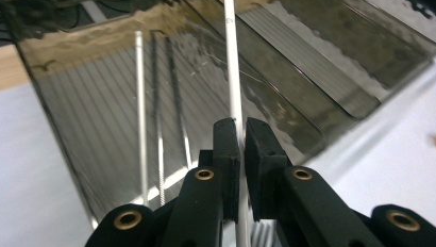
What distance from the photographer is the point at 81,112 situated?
0.764ft

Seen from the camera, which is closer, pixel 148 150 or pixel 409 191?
pixel 148 150

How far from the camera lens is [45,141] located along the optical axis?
21.6cm

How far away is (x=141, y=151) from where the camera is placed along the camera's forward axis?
0.710 feet

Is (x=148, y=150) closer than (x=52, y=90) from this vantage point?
Yes

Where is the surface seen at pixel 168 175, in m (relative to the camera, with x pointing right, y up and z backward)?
(-0.045, -0.047, -0.210)

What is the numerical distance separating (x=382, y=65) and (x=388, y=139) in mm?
92

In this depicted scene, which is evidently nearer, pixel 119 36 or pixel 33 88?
pixel 33 88

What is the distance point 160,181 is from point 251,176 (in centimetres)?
13.8

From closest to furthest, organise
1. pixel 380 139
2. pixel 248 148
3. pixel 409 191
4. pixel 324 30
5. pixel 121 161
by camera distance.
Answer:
pixel 248 148
pixel 121 161
pixel 409 191
pixel 380 139
pixel 324 30

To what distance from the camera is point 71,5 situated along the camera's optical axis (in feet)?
0.777

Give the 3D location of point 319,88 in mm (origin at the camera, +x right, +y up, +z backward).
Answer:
(134, 47, -304)

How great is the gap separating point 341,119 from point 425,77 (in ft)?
0.651

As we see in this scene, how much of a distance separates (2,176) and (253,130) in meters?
0.225

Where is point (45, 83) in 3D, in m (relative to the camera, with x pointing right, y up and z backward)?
(-0.184, 0.043, -0.245)

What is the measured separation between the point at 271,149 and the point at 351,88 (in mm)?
290

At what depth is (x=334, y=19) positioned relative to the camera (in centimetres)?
30.6

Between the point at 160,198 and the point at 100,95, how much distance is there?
0.437 ft

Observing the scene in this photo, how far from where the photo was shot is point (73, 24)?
25.2cm

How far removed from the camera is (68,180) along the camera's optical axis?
0.655ft

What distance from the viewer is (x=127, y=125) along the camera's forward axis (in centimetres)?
23.3

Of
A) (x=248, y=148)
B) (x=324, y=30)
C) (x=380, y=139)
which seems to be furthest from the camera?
(x=324, y=30)

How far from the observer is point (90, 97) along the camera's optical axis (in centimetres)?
24.5
